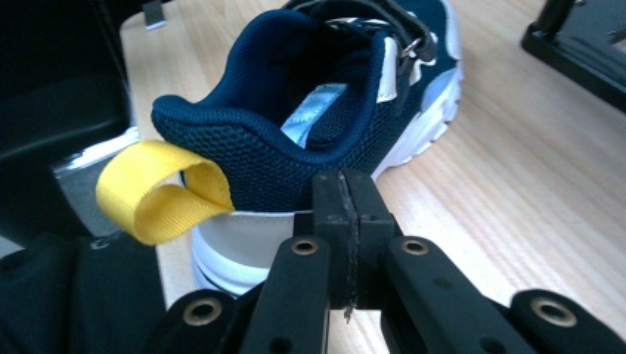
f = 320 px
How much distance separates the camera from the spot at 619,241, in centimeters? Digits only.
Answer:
15
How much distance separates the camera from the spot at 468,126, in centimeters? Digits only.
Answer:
20
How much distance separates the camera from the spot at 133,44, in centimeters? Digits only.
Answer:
31
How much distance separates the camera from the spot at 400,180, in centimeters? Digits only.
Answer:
19
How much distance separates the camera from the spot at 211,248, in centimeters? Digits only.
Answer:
14
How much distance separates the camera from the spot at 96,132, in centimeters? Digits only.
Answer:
27
